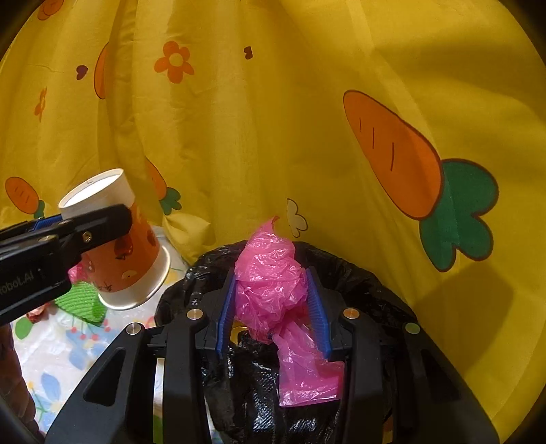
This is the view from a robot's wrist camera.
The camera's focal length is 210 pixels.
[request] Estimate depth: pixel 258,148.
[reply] 35.7 centimeters
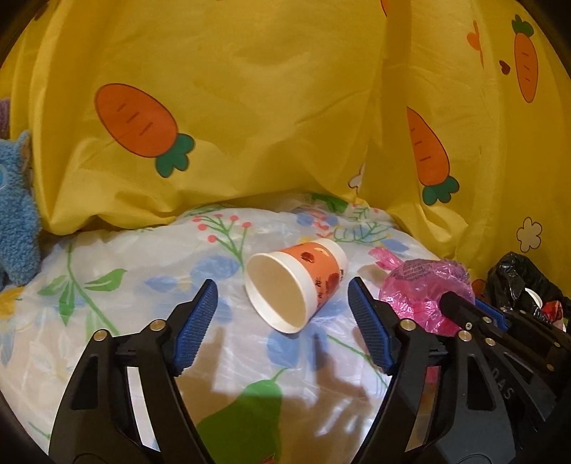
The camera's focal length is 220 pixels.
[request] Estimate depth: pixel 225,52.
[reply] 17.3 centimeters
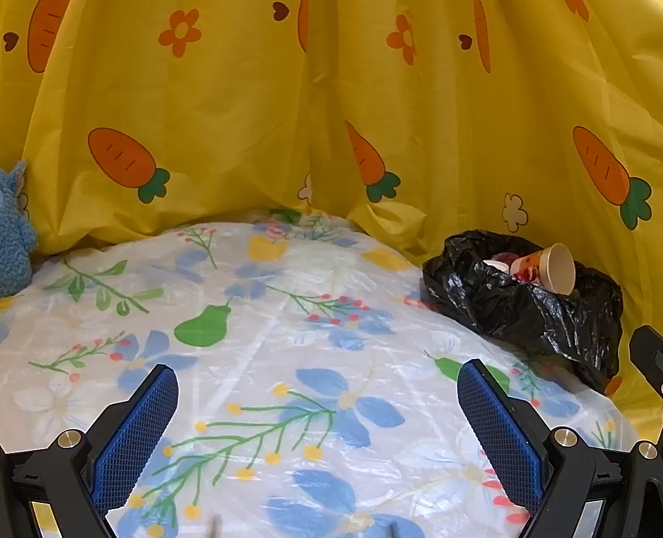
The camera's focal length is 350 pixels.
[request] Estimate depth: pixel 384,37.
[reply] 44.3 centimeters
